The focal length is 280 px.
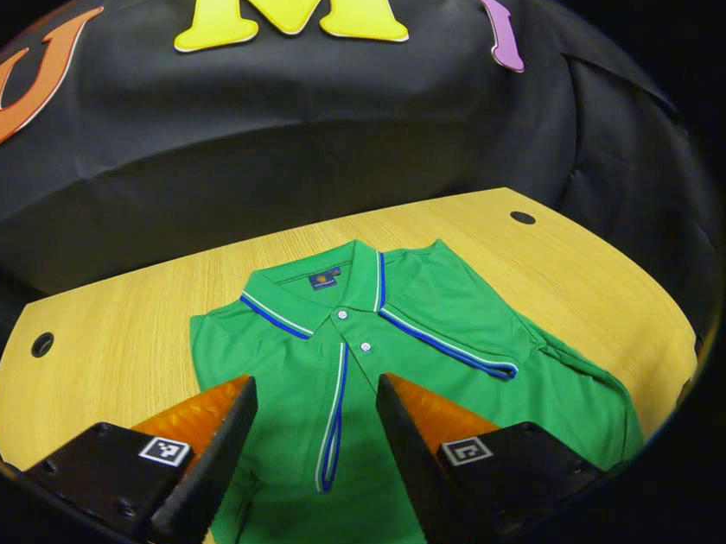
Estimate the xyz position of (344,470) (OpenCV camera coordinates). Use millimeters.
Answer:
(-6, 143, 133)

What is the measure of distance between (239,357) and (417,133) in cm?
43.2

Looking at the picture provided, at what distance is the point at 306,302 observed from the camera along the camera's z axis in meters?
0.265

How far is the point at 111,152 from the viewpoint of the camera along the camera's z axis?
203mm

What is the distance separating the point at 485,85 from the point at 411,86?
174 millimetres

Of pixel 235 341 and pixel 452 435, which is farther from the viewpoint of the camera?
pixel 235 341

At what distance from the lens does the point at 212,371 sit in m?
0.182

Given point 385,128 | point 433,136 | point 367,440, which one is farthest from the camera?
point 433,136

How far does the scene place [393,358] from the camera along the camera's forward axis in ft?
0.694

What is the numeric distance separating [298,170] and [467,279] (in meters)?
0.269

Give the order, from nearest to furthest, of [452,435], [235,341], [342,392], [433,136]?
[452,435] < [342,392] < [235,341] < [433,136]

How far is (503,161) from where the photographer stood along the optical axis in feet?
1.704

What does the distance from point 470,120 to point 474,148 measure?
0.066 m

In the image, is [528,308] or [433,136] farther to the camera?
[433,136]

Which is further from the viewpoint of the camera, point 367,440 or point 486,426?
point 367,440

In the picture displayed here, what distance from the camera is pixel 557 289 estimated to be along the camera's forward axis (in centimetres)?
28.3

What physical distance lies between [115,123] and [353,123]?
327 millimetres

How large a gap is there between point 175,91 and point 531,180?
784 mm

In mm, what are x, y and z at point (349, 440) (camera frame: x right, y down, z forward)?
(-4, 127, 152)

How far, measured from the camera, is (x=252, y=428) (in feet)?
0.497

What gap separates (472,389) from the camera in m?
0.182

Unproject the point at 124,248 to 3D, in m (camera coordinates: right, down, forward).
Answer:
(-0.342, -0.040, 0.289)

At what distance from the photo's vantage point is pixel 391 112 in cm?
34.8
